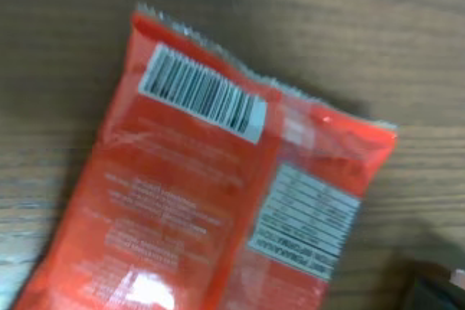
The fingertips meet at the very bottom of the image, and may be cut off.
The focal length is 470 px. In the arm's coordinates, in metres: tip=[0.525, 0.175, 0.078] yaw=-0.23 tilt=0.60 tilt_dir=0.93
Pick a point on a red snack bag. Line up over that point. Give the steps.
Red snack bag: pixel (173, 294)
Where the gripper would land: (140, 254)
Offset right in the image ≈ 0.011 m
Offset up in the image ≈ -0.013 m
Image right, in the arm's axes = (cos(yaw), sin(yaw)) = (cos(-0.23), sin(-0.23)) = (0.974, -0.228)
Image up, in the arm's axes = (-sin(yaw), cos(yaw)) = (0.228, 0.974)
Move = offset right · image right + offset up · image up = 0.011 · (0.974, -0.228) + (-0.013) · (0.228, 0.974) = (0.008, -0.015) m
Target = tip + move = (0.525, 0.175) + (0.008, -0.015) = (0.533, 0.160) m
Distance to move = √(0.008² + (-0.015)²) = 0.017 m
Lined up before moving (within 0.02 m)? 0.017 < 0.02, so yes
